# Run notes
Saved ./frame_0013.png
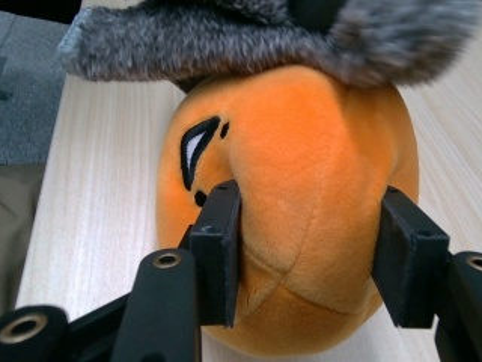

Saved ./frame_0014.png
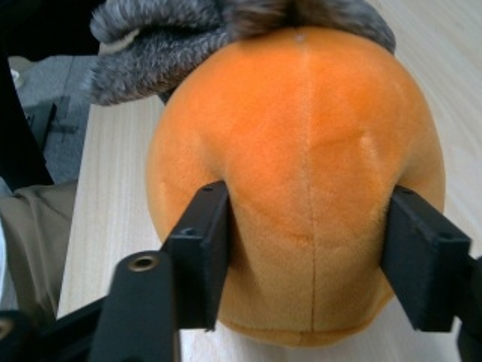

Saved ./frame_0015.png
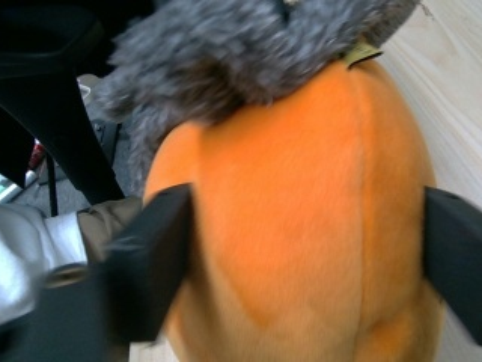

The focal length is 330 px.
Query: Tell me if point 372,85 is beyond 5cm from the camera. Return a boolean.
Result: True
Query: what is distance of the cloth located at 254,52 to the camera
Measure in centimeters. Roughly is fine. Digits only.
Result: 8
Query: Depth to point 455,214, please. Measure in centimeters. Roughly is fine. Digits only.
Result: 7
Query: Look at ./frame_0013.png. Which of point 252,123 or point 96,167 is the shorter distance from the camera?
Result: point 252,123
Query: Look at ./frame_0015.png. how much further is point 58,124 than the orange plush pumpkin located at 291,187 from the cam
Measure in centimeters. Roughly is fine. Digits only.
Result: 34
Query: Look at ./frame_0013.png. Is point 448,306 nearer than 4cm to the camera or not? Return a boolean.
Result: False
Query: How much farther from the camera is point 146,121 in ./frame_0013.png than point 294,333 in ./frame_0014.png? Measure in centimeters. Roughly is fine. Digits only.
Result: 16
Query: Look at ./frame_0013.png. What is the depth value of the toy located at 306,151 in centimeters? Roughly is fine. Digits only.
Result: 8
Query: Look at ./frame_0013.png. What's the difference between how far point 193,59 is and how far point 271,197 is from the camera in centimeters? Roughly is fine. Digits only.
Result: 3
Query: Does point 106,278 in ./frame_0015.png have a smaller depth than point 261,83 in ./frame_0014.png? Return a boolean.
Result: True
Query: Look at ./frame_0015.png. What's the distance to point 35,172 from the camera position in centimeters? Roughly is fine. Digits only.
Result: 137
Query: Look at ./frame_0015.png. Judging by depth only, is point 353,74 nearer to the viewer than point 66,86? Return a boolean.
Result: True
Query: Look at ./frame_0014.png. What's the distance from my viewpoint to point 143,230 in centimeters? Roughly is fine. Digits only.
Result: 20
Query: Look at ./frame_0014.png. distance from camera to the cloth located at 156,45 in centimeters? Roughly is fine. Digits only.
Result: 14
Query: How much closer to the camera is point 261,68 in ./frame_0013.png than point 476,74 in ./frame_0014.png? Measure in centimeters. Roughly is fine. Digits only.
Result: 16
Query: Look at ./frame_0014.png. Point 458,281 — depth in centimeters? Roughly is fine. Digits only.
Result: 7
